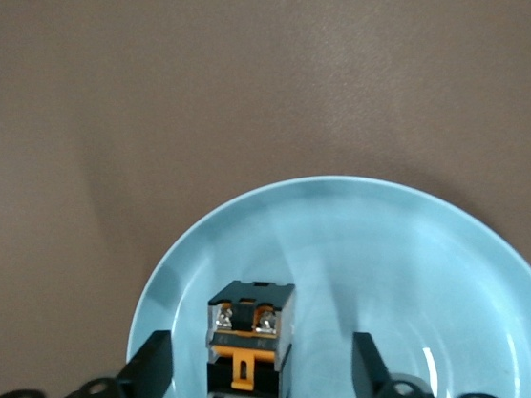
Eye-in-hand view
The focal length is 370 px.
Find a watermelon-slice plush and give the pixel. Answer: not in the image
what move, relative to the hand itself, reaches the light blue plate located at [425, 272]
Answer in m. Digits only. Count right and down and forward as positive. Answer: (+0.069, -0.040, -0.006)
